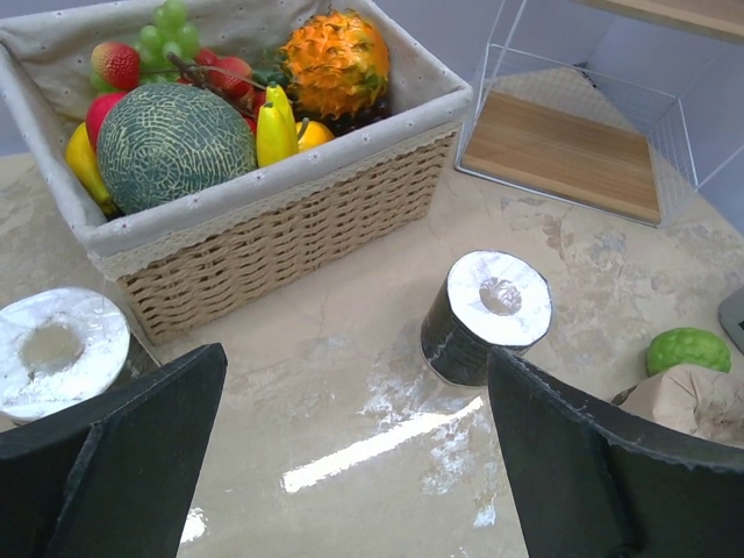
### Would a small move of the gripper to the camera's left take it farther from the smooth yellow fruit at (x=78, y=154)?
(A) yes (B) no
(B) no

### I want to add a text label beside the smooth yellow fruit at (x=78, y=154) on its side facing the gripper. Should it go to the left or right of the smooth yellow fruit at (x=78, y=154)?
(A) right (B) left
(A) right

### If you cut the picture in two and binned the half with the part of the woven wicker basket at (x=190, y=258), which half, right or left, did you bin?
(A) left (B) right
(A) left

